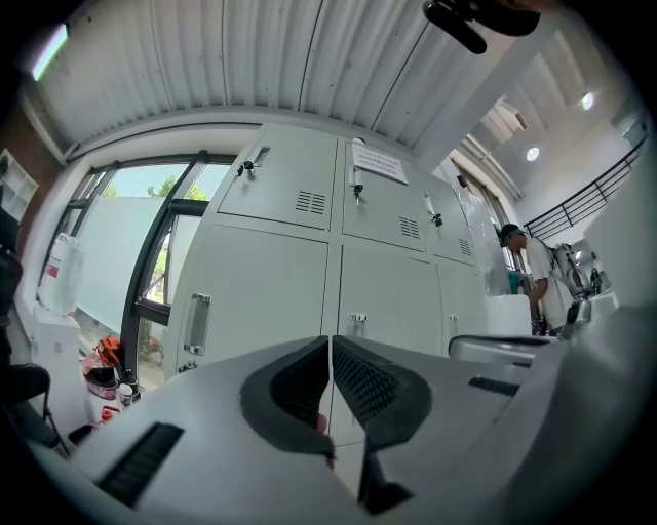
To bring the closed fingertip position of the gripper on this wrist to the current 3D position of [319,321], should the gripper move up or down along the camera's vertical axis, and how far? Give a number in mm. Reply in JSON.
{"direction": "down", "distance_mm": 54}

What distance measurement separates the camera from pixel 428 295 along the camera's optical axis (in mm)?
349

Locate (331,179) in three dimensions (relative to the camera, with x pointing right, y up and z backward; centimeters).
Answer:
(0.6, 22.8, -39.9)

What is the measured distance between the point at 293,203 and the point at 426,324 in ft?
1.402

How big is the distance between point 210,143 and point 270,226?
164.7 cm

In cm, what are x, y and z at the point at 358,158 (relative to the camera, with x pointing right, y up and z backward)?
(10.3, 35.8, -46.9)

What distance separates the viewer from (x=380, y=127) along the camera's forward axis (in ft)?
3.870

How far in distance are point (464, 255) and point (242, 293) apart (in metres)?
0.674

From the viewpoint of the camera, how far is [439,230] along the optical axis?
1.488 ft

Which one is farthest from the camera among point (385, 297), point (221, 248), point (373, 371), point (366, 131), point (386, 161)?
point (366, 131)

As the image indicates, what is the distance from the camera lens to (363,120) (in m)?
1.136

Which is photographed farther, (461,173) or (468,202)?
(461,173)

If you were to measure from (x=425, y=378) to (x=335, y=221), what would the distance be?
337 mm

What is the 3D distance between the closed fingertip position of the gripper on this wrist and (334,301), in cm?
18.1

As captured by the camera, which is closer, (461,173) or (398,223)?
(398,223)

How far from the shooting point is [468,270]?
0.434 m

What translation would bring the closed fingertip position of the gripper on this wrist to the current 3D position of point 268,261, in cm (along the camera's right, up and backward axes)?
(-12.3, 5.4, -17.5)

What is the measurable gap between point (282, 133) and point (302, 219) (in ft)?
1.231

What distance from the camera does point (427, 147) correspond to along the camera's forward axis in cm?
111.3

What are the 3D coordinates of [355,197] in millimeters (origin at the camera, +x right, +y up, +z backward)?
(73, 177, -398)

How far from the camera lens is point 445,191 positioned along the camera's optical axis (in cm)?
57.2

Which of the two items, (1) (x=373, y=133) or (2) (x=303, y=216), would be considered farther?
(1) (x=373, y=133)

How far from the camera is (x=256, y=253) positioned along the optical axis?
11.16 inches

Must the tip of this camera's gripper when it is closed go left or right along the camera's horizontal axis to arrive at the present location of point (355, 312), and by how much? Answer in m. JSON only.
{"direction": "right", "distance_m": 0.045}

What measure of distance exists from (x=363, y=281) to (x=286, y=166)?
36.3cm

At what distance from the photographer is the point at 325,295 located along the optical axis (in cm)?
29.0

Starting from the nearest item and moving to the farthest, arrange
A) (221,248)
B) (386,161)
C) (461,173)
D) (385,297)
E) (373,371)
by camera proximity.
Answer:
1. (373,371)
2. (221,248)
3. (385,297)
4. (386,161)
5. (461,173)
